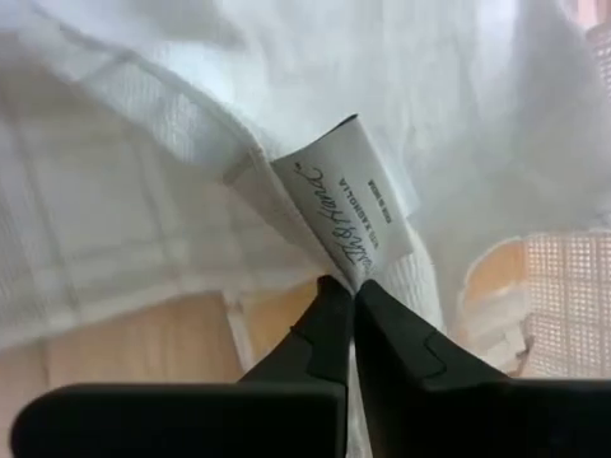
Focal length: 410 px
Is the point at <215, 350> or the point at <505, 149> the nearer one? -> The point at <215, 350> is nearer the lens.
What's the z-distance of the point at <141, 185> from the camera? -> Looks like 6.2 inches.
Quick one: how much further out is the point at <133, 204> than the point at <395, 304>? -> Depth difference is 2.9 inches.
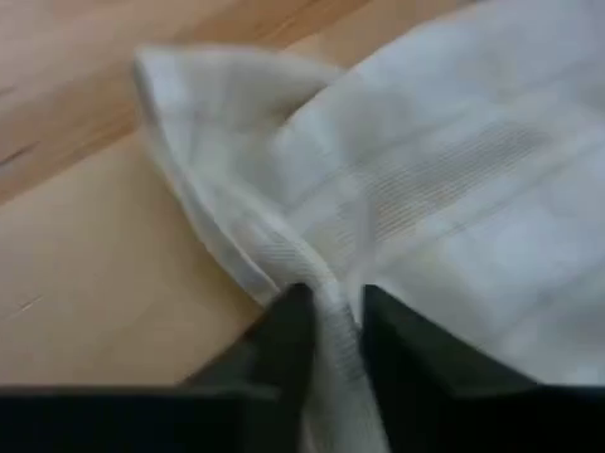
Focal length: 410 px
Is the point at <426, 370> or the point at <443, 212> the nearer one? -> The point at <426, 370> is nearer the lens.
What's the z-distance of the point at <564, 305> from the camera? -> Looks like 4.8 inches.
